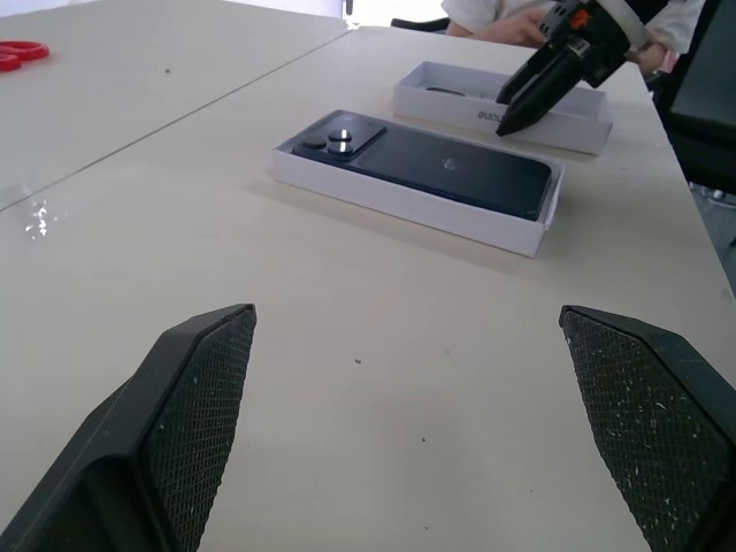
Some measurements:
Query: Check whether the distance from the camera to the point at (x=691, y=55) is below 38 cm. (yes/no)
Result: No.
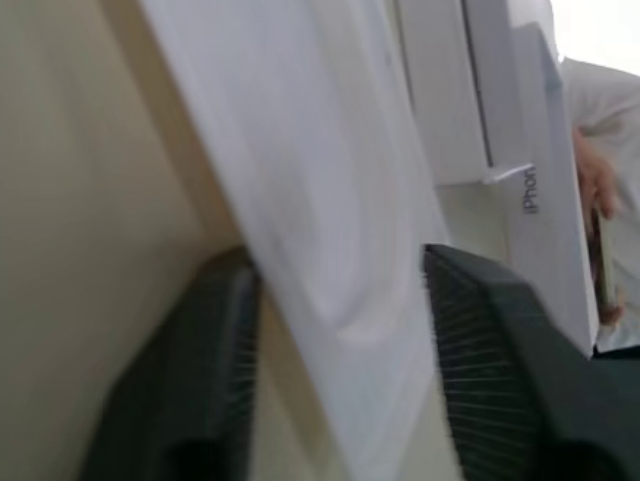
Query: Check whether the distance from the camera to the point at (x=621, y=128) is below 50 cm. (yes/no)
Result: No.
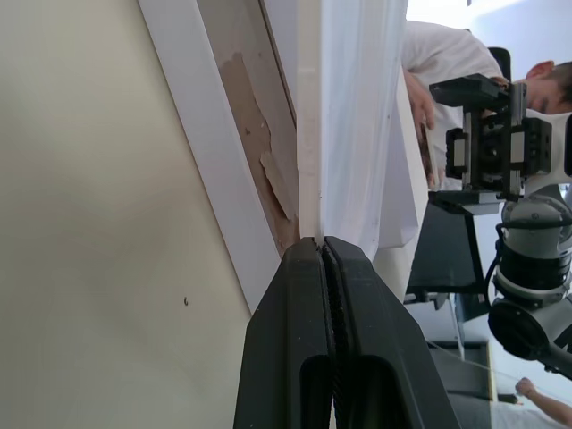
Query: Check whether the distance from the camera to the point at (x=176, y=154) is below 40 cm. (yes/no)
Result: Yes.
